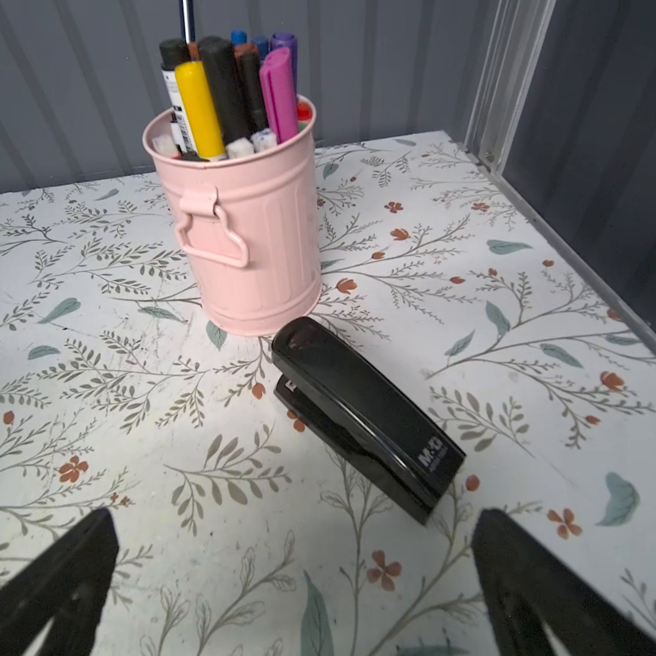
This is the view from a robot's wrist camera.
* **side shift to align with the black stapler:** 27 mm right
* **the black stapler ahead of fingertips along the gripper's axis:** 63 mm
